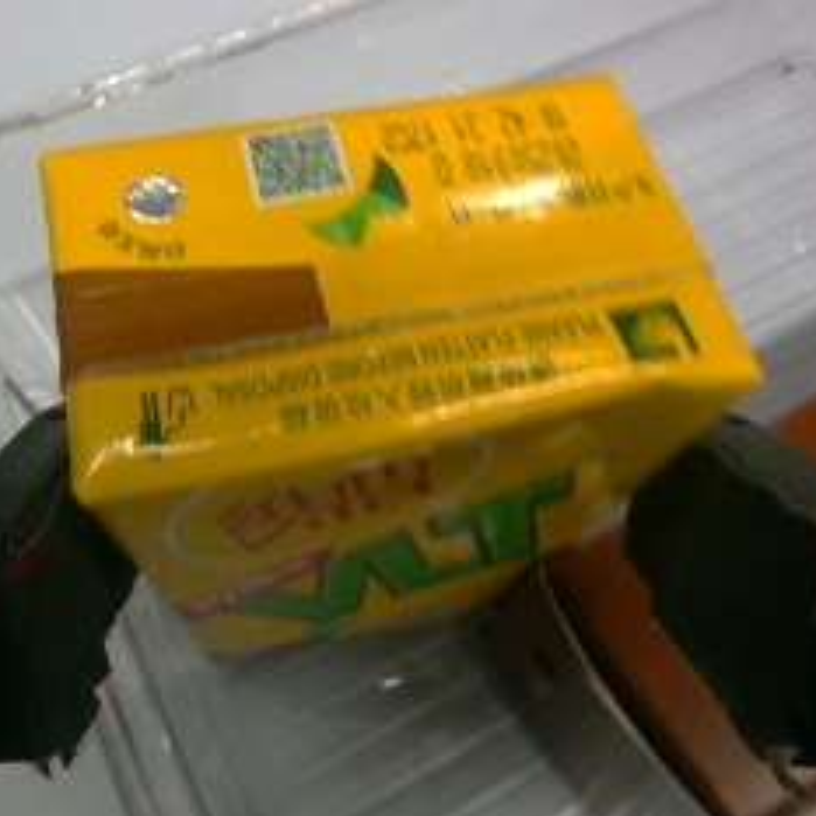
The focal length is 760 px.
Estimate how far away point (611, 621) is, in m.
0.110
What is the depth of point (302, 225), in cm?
7.3
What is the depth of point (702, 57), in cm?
24.2
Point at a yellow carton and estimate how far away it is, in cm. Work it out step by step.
Pixel: (404, 341)
Endpoints: (71, 412), (730, 322)
Size in the image = √((730 − 71)² + (412 − 322)²) = 665 px
True size ≈ 5.8 cm
Distance = focal length × true size ÷ size in the image = 760 × 5.8 ÷ 665 = 6.6 cm
